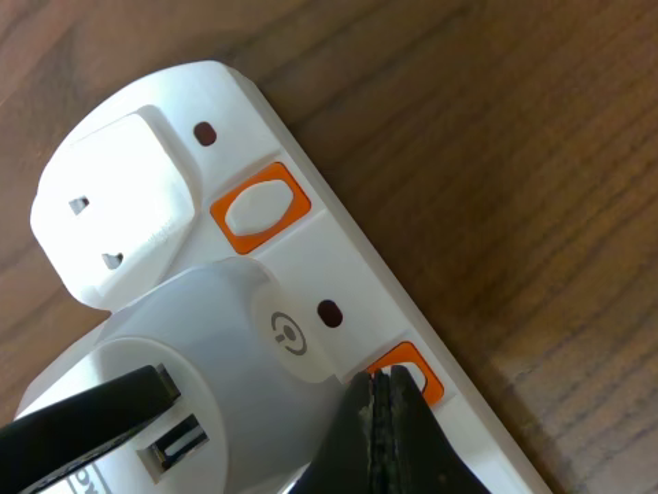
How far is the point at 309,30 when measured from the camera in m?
0.13

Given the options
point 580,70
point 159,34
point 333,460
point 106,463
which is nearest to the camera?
point 333,460

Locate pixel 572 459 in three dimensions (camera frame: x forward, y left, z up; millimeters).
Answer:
(110, -63, -55)

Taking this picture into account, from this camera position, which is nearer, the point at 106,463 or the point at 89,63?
the point at 106,463

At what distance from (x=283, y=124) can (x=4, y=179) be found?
0.11 meters

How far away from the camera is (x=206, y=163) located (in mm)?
112

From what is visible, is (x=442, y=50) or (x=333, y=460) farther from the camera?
(x=442, y=50)

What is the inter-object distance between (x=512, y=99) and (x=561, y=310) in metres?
0.06

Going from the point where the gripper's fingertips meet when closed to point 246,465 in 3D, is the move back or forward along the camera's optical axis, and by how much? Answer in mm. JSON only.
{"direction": "back", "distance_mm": 19}

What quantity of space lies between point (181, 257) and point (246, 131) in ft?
0.12

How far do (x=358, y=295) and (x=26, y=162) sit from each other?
0.14 m

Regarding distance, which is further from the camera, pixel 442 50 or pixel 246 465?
pixel 442 50

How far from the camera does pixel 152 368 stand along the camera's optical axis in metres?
0.07

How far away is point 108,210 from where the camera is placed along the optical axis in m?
0.12

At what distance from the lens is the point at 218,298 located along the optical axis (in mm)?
80

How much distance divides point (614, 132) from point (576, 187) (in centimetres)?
1.6

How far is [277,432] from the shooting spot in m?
0.08

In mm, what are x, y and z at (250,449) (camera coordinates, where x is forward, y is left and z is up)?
(75, 13, -34)

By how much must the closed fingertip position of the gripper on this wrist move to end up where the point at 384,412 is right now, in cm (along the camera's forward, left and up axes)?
(-1.7, -0.3, 0.5)

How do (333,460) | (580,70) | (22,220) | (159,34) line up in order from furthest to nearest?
(22,220), (159,34), (580,70), (333,460)

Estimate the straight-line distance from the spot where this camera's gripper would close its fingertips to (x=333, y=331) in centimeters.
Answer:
1.8

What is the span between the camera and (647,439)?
10.5 cm

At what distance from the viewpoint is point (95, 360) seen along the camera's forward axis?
0.08 metres

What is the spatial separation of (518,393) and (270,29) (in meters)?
0.12

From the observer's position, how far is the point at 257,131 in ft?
0.37

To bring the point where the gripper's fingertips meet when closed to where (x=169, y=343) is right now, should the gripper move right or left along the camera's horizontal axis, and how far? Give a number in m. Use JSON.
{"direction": "left", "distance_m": 0.034}

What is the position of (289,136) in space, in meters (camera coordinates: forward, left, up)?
(0.125, 0.011, 0.031)
